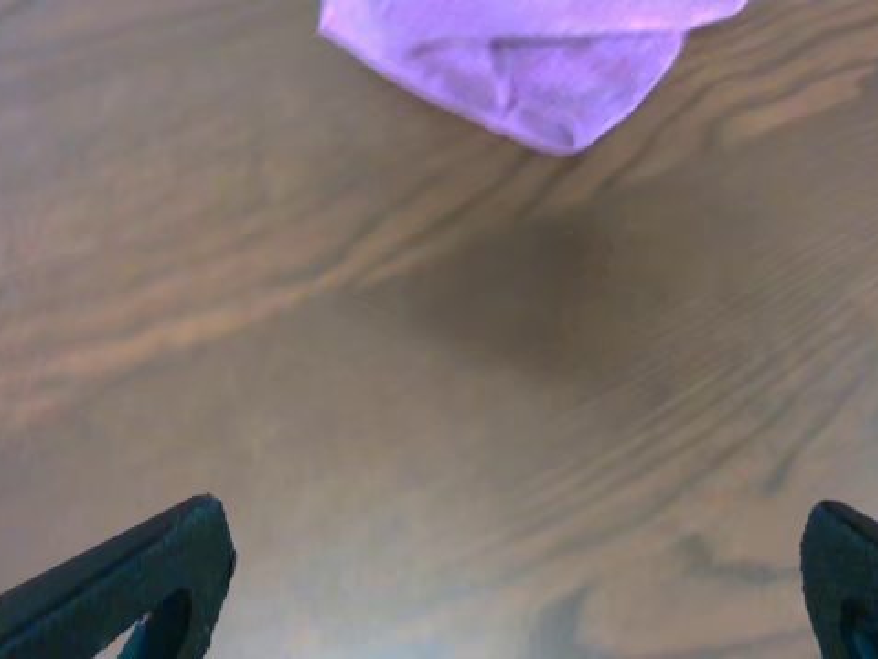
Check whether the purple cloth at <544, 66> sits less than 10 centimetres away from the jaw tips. No.
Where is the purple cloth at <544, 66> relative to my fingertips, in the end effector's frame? Right by 1.8 centimetres, up by 6.6 centimetres and forward by 29.7 centimetres.
